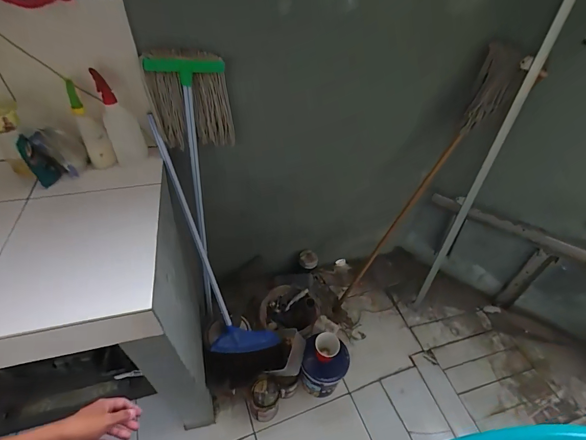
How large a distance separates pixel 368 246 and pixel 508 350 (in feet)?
2.533

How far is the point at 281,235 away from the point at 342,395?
2.476 feet

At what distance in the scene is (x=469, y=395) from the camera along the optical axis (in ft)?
4.342

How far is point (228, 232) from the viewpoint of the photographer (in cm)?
150.1

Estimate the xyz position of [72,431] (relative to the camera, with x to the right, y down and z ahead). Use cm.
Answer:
(-32.0, 30.7, 47.2)

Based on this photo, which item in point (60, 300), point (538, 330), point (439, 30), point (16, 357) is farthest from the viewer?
point (538, 330)

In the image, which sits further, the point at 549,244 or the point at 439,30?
the point at 549,244

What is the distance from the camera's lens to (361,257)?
178.2 cm

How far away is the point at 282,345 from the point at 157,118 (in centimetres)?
88.7

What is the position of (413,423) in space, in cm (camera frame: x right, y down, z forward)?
(46.2, 78.3, 124.8)

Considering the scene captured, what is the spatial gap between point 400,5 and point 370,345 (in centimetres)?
129.6

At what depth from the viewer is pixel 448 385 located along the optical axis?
1.347 meters

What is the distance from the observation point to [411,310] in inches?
62.18

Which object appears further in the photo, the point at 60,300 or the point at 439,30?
the point at 439,30

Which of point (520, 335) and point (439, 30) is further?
point (520, 335)

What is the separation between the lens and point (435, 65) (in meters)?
1.226

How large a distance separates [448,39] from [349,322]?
120.2cm

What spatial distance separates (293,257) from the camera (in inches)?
64.39

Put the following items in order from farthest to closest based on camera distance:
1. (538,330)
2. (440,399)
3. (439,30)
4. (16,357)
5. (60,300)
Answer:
(538,330)
(440,399)
(439,30)
(60,300)
(16,357)

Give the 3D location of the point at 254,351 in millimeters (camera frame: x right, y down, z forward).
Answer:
(-145, 491, 1214)

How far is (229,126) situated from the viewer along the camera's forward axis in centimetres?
105.8

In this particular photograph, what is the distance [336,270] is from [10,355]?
1405 millimetres

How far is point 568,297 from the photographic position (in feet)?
4.533
